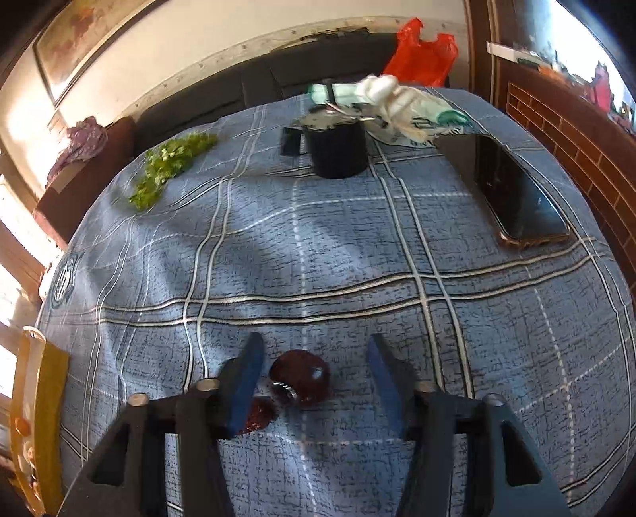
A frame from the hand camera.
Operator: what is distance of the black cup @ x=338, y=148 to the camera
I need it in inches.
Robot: 7.3 inches.
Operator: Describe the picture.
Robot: A gripper reaches toward dark red, round items on a blue plaid cloth, with a phone, a black cup, green leaves, a light cloth and a red plastic bag further back.
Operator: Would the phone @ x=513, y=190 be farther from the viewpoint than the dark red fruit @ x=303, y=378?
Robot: Yes.
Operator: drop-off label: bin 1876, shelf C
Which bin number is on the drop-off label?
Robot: Bin 1876
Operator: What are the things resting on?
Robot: They are on a surface covered with a blue plaid cloth.
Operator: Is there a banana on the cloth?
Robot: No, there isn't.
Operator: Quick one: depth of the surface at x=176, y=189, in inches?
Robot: 11.1 inches.
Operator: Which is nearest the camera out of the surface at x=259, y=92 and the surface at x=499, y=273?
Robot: The surface at x=499, y=273.
